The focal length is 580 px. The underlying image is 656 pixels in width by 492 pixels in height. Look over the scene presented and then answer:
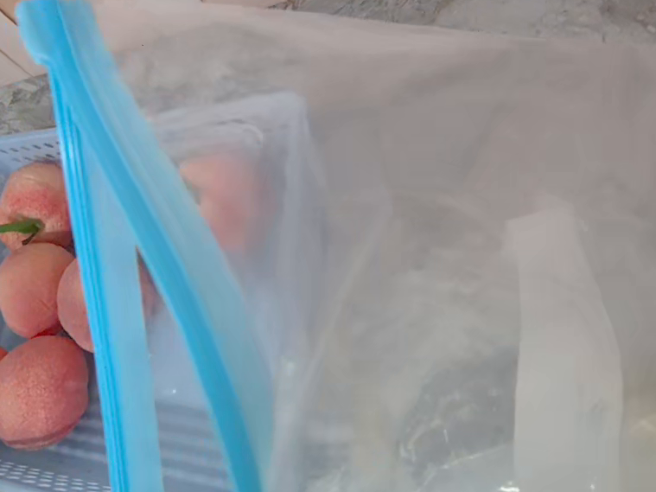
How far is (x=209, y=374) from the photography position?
88 mm

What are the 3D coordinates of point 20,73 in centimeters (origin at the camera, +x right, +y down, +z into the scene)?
(-36.8, -19.3, 64.3)

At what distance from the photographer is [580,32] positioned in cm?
41.3

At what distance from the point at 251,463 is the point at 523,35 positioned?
0.412 m

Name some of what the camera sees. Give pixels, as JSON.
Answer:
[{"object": "peach", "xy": [224, 197]}, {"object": "zip-top bag", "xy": [502, 160]}, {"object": "zipper", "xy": [179, 256]}]

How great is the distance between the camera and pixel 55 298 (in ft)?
1.466

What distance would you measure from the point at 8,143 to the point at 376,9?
349 mm

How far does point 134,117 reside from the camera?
9.7 centimetres

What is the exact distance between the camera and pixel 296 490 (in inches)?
13.83

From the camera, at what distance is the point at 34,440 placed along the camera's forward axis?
1.371 ft

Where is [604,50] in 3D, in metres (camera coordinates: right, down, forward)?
(0.181, -0.123, 0.401)

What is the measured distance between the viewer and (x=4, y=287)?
44.9cm

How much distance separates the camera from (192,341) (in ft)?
0.289
